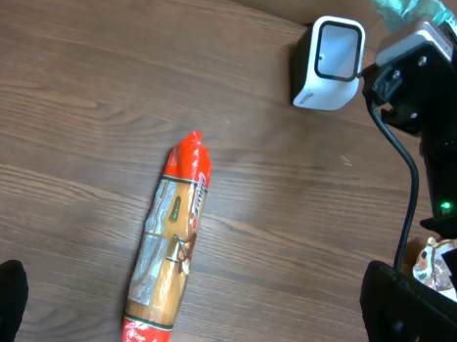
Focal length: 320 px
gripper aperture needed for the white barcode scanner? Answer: approx. 10.4 centimetres
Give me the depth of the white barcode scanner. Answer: approx. 47.7 centimetres
